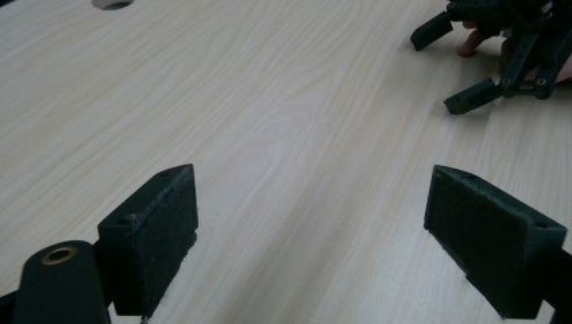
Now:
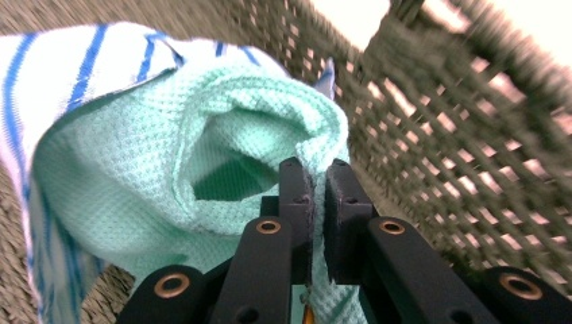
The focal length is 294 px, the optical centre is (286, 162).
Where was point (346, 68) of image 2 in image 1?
out of view
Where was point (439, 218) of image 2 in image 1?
out of view
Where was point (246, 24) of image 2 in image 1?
out of view
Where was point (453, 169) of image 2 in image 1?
out of view
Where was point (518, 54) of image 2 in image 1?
out of view
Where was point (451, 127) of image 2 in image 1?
out of view
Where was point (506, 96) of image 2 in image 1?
out of view
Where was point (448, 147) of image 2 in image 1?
out of view
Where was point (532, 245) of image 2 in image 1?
out of view
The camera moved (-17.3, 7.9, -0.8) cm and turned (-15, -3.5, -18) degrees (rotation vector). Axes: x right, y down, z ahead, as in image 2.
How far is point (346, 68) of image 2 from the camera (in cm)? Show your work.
Match in image 1: out of view, so can't triangulate
Depth: about 13.0 cm
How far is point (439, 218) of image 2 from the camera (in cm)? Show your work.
Match in image 1: out of view, so can't triangulate
Depth: about 15.2 cm
